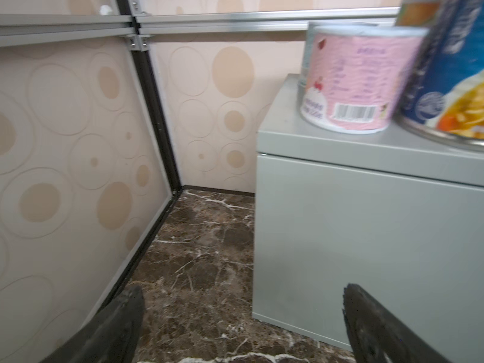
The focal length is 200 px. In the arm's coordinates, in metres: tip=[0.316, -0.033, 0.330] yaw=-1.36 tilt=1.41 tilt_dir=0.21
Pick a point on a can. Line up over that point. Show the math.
Can: at (361, 61)
Going straight down, the gripper lands: below the picture
Gap right in the picture ~ 0.078 m
Gap up in the picture ~ 0.102 m
Picture right, in the arm's axes = (cos(yaw), sin(yaw)) = (cos(-1.36), sin(-1.36)) = (0.209, -0.978)
Picture up, in the arm's axes = (-sin(yaw), cos(yaw)) = (0.978, 0.209)
Move = gap right * picture right + gap up * picture up = 0.078 * (0.209, -0.978) + 0.102 * (0.978, 0.209) = (0.116, -0.055) m
Goal = tip + move = (0.316, -0.033) + (0.116, -0.055) = (0.432, -0.088) m
Length of the move = sqrt(0.116**2 + (-0.055)**2) = 0.128 m
Lined up to begin with (within 0.02 m)? 0.128 >= 0.02, so no
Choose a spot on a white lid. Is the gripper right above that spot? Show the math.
White lid: at (351, 31)
Going straight down, the gripper lands: below the picture
Gap right in the picture ~ 0.069 m
Gap up in the picture ~ 0.108 m
Picture right, in the arm's axes = (cos(yaw), sin(yaw)) = (cos(-1.36), sin(-1.36)) = (0.209, -0.978)
Picture up, in the arm's axes = (-sin(yaw), cos(yaw)) = (0.978, 0.209)
Move = gap right * picture right + gap up * picture up = 0.069 * (0.209, -0.978) + 0.108 * (0.978, 0.209) = (0.120, -0.045) m
Goal = tip + move = (0.316, -0.033) + (0.120, -0.045) = (0.436, -0.078) m
Length of the move = sqrt(0.120**2 + (-0.045)**2) = 0.128 m
Lined up (within 0.02 m)? 0.128 >= 0.02, so no
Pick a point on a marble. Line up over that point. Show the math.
Marble: at (192, 275)
Going straight down, the gripper lands: below the picture
Gap right in the picture ~ -0.102 m
Gap up in the picture ~ 0.203 m
Picture right, in the arm's axes = (cos(yaw), sin(yaw)) = (cos(-1.36), sin(-1.36)) = (0.209, -0.978)
Picture up, in the arm's axes = (-sin(yaw), cos(yaw)) = (0.978, 0.209)
Move = gap right * picture right + gap up * picture up = -0.102 * (0.209, -0.978) + 0.203 * (0.978, 0.209) = (0.177, 0.142) m
Goal = tip + move = (0.316, -0.033) + (0.177, 0.142) = (0.493, 0.109) m
Length of the move = sqrt(0.177**2 + 0.142**2) = 0.227 m
Lined up to begin with (within 0.02 m)? 0.227 >= 0.02, so no
